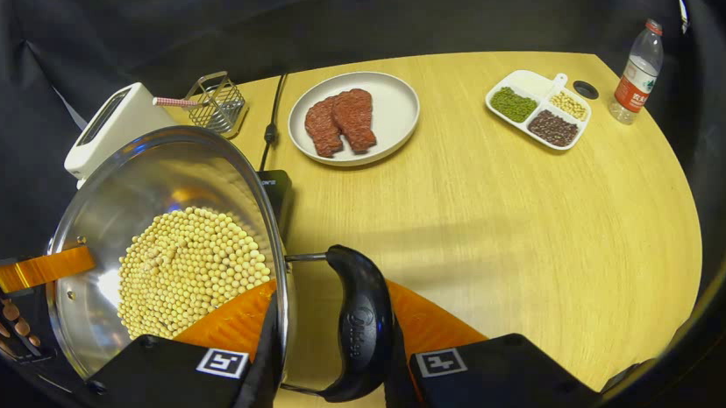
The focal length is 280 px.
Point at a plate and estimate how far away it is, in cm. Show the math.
Pixel: (395, 107)
Edges: (288, 119), (417, 119)
Apparent size = 417 - 288 = 129 px
True size ~ 20.8 cm
Depth = focal length * true size / apparent size = 280 * 20.8 / 129 = 45.1 cm
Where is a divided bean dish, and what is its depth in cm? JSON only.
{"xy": [528, 83], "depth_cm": 37.9}
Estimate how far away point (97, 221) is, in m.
0.203
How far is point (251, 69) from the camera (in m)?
0.609
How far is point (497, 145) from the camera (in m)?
0.346
